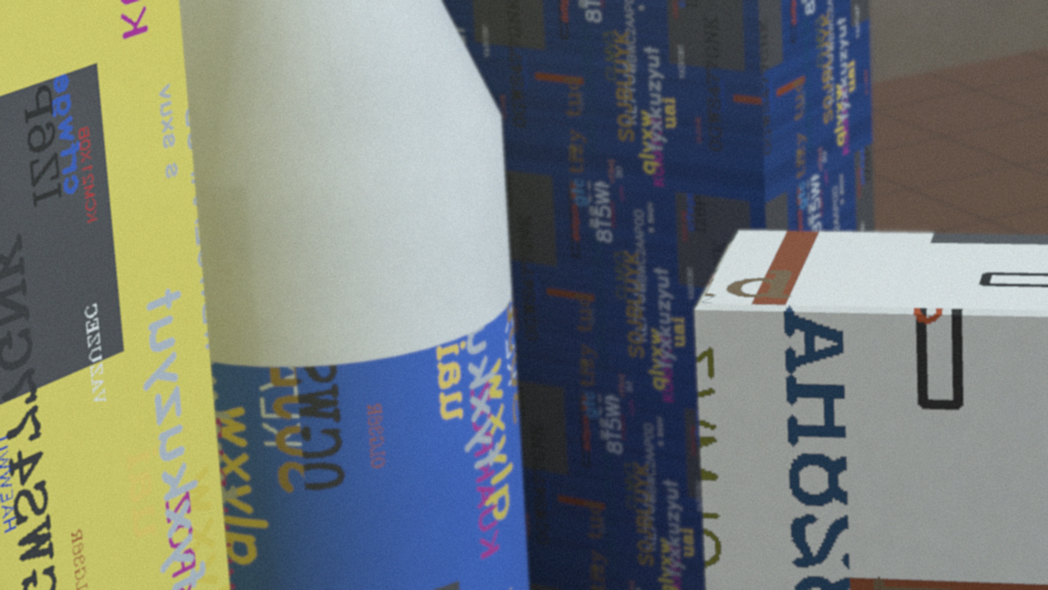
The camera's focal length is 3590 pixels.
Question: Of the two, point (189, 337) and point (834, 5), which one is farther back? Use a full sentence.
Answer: Of point (189, 337) and point (834, 5), the one farther from the camera is point (834, 5).

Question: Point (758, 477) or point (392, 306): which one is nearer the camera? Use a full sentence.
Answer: The nearer to the camera, of point (758, 477) and point (392, 306), is point (758, 477).

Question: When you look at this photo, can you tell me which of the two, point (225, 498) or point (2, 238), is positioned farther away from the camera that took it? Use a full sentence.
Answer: Between point (225, 498) and point (2, 238), the greater distance from the camera belongs to point (225, 498).

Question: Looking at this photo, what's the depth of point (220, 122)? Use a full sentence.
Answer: Point (220, 122) appears at a camera distance of 0.678 m.

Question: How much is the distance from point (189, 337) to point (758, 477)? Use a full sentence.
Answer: distance from point (189, 337) to point (758, 477) is roughly 0.095 m

